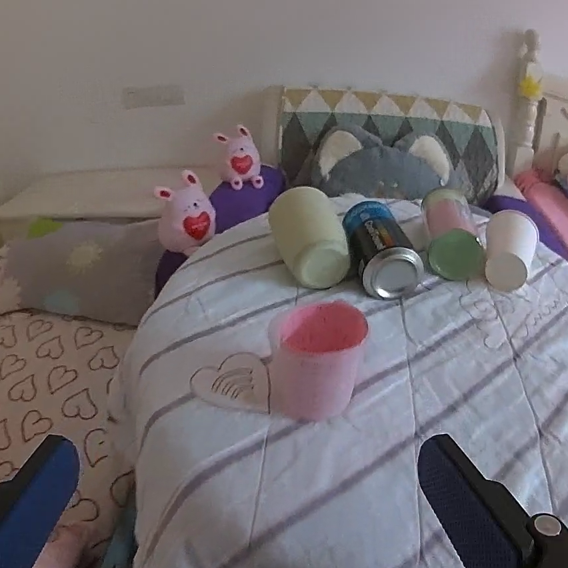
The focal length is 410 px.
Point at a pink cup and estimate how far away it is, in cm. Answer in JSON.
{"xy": [319, 340], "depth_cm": 29.6}
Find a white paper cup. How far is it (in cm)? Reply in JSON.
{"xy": [512, 231], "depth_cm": 39.6}
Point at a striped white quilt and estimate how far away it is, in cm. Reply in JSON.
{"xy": [279, 533], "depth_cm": 23.4}
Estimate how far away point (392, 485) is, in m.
0.247
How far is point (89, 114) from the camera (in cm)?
145.2
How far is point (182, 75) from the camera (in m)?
1.277
